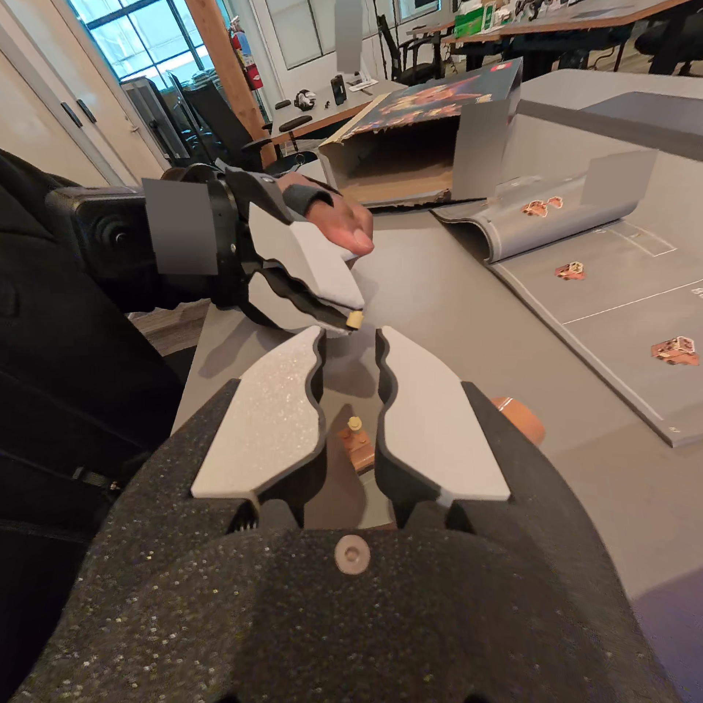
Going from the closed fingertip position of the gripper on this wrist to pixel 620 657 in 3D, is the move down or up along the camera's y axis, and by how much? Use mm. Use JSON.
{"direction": "down", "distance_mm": 54}

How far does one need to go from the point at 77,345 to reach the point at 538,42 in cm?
312.7

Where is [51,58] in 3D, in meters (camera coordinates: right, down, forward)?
(-2.377, -2.322, 2.333)

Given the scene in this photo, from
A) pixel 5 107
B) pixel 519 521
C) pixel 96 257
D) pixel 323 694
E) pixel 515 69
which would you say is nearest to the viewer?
pixel 323 694

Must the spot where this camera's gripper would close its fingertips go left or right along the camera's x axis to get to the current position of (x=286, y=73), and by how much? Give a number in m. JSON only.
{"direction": "left", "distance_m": 1.090}

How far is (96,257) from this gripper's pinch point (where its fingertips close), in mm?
149

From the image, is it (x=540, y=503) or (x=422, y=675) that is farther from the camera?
(x=540, y=503)

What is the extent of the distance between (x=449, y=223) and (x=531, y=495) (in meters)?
0.33

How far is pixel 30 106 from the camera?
2.08 m

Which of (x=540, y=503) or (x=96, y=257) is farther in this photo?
(x=96, y=257)

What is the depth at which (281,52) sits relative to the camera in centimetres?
475.4

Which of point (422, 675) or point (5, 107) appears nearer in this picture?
point (422, 675)

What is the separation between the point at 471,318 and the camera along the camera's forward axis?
0.25 metres

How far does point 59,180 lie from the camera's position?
292mm

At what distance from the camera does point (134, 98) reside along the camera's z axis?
135.9cm

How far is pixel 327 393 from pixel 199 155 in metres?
2.38

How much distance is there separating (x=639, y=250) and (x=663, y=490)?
199 millimetres

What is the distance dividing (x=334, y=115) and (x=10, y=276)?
1.76 meters

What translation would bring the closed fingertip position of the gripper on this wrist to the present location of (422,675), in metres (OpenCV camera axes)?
(0.009, 0.052, -0.106)

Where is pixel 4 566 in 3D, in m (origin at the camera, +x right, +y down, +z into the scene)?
(-0.201, 0.125, 0.171)

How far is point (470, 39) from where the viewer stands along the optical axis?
8.249 ft

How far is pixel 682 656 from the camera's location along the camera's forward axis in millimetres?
112

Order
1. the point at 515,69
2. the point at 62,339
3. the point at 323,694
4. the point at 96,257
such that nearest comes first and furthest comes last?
the point at 323,694 → the point at 96,257 → the point at 62,339 → the point at 515,69

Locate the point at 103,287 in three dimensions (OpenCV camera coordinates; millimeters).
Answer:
(-264, -68, 314)

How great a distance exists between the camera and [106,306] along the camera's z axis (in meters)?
0.28

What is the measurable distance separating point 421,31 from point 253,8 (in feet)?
8.88

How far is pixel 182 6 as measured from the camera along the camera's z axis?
12.539 feet
